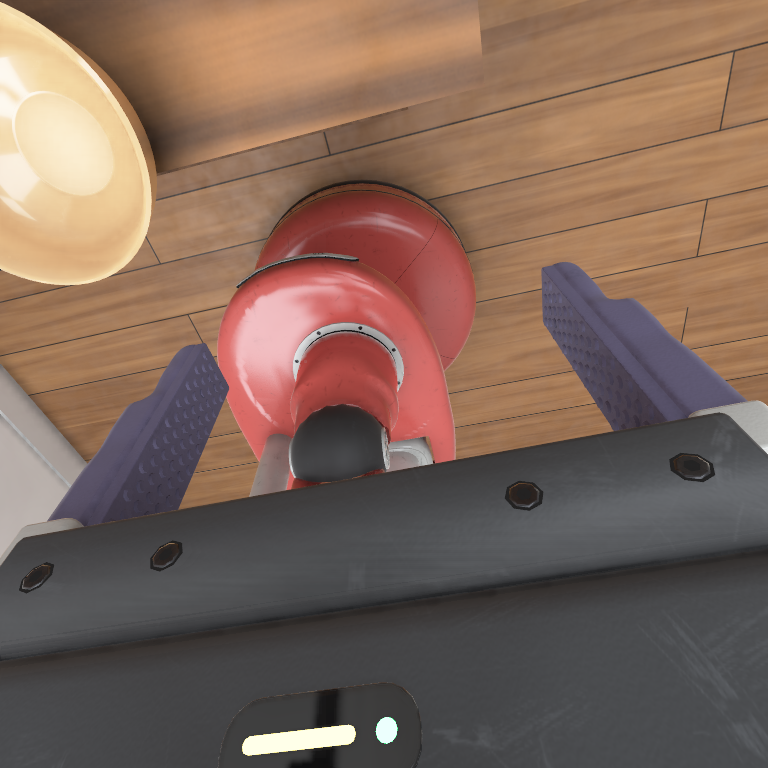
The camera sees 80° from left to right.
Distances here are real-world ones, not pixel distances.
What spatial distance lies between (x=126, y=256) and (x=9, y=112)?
9.6cm

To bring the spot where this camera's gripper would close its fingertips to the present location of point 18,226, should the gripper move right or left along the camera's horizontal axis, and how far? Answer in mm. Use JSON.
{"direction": "left", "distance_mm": 204}

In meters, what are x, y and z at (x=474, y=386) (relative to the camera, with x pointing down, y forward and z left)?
(0.007, 1.249, -0.249)

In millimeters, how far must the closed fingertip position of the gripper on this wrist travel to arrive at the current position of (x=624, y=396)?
81

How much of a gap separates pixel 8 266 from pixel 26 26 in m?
0.115

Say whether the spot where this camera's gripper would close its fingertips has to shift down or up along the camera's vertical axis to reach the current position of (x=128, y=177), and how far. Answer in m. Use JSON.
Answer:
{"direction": "up", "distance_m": 0.098}

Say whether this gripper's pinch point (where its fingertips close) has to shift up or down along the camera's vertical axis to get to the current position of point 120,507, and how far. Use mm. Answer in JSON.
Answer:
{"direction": "down", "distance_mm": 44}

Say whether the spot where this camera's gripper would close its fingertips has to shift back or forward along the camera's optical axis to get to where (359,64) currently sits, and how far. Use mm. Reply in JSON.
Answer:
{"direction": "forward", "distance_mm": 82}

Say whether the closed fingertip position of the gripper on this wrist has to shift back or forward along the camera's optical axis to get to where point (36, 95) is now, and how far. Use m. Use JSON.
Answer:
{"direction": "forward", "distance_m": 0.083}

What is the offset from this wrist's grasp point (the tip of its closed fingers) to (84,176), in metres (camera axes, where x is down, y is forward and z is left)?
(-0.100, 0.106, 0.167)

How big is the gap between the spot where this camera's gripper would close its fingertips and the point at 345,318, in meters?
0.489

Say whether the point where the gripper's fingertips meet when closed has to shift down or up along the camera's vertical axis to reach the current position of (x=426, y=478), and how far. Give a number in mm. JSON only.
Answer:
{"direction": "down", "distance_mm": 31}

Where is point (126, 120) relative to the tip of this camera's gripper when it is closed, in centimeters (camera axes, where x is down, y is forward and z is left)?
(-10.1, 5.2, 11.2)

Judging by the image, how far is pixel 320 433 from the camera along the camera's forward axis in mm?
495

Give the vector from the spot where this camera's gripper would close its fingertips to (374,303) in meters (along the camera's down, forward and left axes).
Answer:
(-0.093, 0.471, 0.010)

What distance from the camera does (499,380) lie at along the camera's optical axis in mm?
1238

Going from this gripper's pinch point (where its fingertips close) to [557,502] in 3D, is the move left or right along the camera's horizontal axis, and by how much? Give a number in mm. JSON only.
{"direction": "right", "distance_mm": 25}

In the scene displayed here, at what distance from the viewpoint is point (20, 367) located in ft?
3.942

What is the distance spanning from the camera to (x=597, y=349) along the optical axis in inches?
4.18

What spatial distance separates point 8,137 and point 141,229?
9.6 centimetres
